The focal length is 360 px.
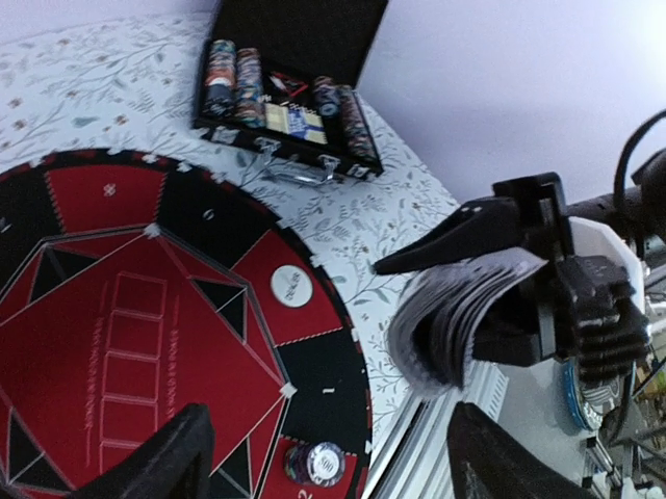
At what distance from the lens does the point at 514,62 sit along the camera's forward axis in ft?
1.81

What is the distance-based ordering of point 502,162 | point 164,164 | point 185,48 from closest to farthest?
point 164,164 → point 185,48 → point 502,162

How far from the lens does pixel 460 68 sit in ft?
2.03

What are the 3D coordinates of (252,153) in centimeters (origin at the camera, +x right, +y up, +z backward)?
(-10.1, 12.1, -44.5)

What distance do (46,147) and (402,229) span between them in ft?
1.63

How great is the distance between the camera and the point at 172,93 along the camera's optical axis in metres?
0.42

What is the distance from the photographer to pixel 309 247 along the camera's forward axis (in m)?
0.42

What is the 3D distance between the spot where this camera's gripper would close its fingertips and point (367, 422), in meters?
0.29

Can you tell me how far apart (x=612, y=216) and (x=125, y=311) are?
1.176 feet

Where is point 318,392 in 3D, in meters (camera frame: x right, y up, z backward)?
(-0.011, -0.146, -0.332)

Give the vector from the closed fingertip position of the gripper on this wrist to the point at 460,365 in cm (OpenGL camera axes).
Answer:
(4.5, 1.0, -2.0)

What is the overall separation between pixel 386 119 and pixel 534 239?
682 millimetres

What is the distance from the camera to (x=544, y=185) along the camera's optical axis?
146 millimetres

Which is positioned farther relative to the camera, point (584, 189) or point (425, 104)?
point (425, 104)

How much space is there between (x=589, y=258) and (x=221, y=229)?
1.088 ft

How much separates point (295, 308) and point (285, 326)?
2.5 centimetres

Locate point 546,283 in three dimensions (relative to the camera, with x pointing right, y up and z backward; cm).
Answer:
(10.3, -1.8, -14.7)

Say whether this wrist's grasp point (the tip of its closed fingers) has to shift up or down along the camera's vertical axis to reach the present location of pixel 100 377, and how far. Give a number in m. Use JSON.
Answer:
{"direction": "down", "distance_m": 0.054}

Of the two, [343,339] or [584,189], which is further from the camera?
[584,189]

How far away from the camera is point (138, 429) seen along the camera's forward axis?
225 millimetres

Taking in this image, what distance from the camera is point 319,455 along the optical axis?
0.27 meters

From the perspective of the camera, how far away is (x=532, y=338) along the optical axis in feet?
0.49

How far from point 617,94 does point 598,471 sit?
0.85 meters

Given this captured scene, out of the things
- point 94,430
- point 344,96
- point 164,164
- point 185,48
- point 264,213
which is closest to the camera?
point 94,430

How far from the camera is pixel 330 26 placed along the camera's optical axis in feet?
1.81

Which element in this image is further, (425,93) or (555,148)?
(425,93)

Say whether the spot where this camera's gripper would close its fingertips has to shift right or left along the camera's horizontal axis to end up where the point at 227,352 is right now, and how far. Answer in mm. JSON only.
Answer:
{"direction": "left", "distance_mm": 93}
